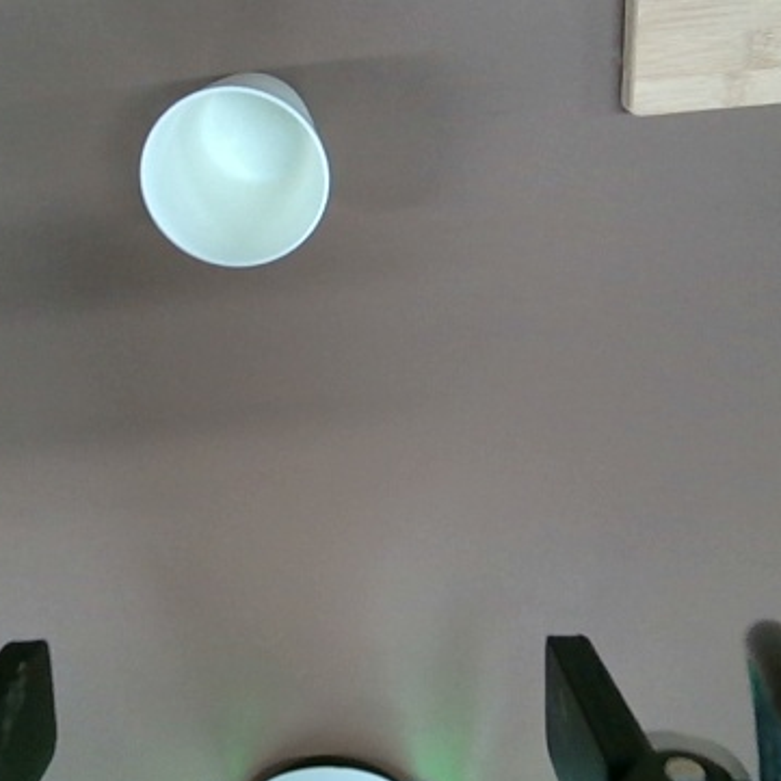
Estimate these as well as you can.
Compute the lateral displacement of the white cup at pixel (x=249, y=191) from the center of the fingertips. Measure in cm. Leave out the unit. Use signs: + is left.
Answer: 3.3
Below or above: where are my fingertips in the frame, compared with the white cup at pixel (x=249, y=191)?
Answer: below
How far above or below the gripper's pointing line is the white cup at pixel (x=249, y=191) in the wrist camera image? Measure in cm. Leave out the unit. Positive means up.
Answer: 10.3
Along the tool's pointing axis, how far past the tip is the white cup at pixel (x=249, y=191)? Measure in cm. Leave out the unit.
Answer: 22.2
